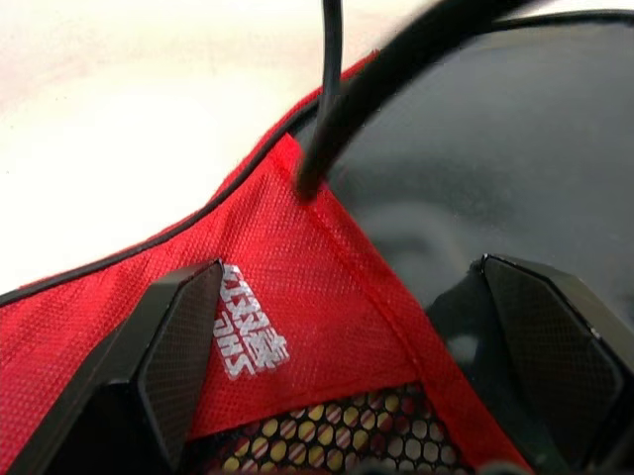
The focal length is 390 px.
Operator: What distance separates the spot at x=62, y=201 from the camera? Use cm.
Robot: Around 12 centimeters.
Operator: How far does the spot at x=452, y=425 lie from the point of view of this shot? Use cm.
Robot: Around 8 centimeters.
Operator: I'd like the distance from the camera to the case at x=327, y=328. Use cm.
Robot: Around 10 centimeters.
Operator: What's the depth of the spot at x=560, y=183 in this frame? Use cm.
Robot: Around 11 centimeters.
Operator: Estimate the distance from the camera to the spot at x=118, y=228. Use cm.
Robot: Around 11 centimeters.
Operator: how far away is the spot at x=381, y=347 from the camera in this shot
Use cm.
Robot: Around 9 centimeters.
Operator: Find the real distance, not the image one, between the spot at x=118, y=228 and the case at x=327, y=328. Use cm.
Robot: Around 7 centimeters.
Operator: What is the distance between the spot at x=560, y=183 and the spot at x=62, y=201, measured point to point? Use cm.
Robot: Around 15 centimeters.
